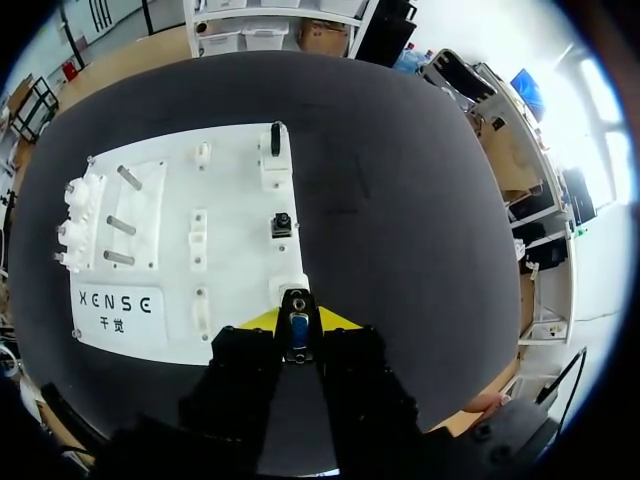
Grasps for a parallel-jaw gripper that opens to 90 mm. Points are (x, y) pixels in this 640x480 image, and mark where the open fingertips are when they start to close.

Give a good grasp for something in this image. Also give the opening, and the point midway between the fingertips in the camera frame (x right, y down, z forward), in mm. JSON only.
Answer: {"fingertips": [[257, 233], [300, 227]], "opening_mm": 39, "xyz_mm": [-25, -3, 188]}

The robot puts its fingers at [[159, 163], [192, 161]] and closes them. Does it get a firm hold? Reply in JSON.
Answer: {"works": false, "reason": "misses"}

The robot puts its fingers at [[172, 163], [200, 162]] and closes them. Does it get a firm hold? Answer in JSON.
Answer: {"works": false, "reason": "finger_hits_object"}

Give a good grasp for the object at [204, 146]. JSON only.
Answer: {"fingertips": [[189, 158], [218, 158]]}

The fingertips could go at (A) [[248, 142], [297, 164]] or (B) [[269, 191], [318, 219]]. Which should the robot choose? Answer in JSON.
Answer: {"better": "A", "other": "misses"}

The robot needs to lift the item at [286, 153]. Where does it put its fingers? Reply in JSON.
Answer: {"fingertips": [[253, 149], [295, 151]]}

